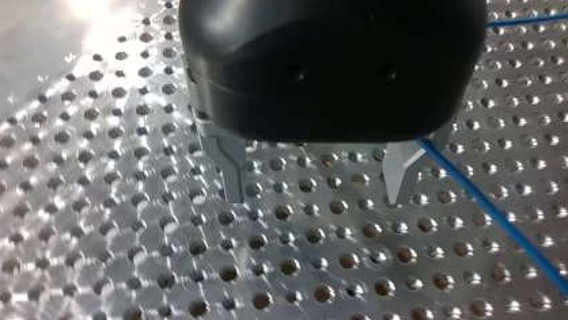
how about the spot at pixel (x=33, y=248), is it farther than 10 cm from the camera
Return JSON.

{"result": true}

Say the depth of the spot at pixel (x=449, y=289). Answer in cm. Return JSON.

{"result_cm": 19.2}

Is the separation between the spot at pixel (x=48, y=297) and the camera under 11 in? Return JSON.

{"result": true}

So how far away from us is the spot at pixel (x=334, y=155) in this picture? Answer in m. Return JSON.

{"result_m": 0.226}

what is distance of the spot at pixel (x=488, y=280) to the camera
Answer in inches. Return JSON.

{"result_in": 7.7}

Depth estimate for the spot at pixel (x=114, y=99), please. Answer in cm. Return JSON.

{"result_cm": 24.0}

